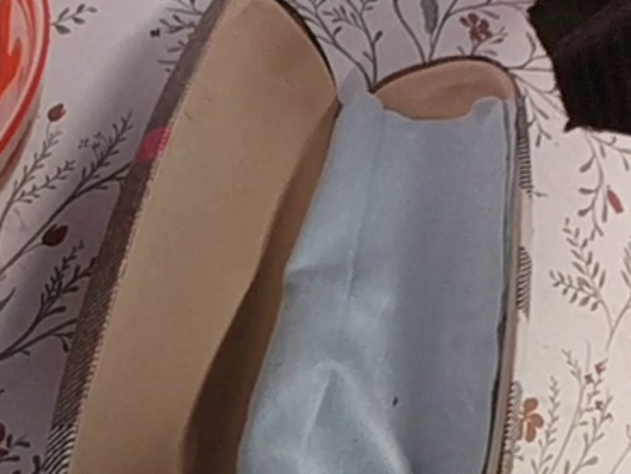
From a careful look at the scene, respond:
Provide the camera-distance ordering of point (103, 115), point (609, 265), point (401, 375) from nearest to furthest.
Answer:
1. point (401, 375)
2. point (103, 115)
3. point (609, 265)

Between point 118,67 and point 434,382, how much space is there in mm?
145

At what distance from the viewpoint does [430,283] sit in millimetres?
135

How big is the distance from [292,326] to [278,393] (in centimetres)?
1.7

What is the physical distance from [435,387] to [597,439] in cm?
9.4

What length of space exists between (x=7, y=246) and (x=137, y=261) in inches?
2.86

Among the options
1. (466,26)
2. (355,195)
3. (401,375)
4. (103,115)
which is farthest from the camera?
(466,26)

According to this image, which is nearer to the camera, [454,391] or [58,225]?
[454,391]

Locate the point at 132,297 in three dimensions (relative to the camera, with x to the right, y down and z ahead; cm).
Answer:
(-3.5, 1.1, 10.6)

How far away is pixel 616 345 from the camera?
0.191 m

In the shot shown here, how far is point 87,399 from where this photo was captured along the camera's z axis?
0.309 ft

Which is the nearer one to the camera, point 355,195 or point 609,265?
point 355,195

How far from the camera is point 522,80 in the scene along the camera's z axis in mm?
231

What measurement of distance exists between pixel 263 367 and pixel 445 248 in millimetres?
51

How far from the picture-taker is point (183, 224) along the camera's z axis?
121 mm

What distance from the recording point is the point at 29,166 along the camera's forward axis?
166 mm

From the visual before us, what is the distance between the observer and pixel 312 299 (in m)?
0.139

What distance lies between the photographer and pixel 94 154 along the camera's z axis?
17.3 centimetres

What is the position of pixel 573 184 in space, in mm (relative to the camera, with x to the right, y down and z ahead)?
(102, -21, 215)

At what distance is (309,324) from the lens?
13.5cm

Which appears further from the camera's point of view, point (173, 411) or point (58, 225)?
point (58, 225)

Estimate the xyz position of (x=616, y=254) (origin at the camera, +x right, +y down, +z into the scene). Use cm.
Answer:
(11.8, 0.6, 20.7)

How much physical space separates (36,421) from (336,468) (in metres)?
0.083
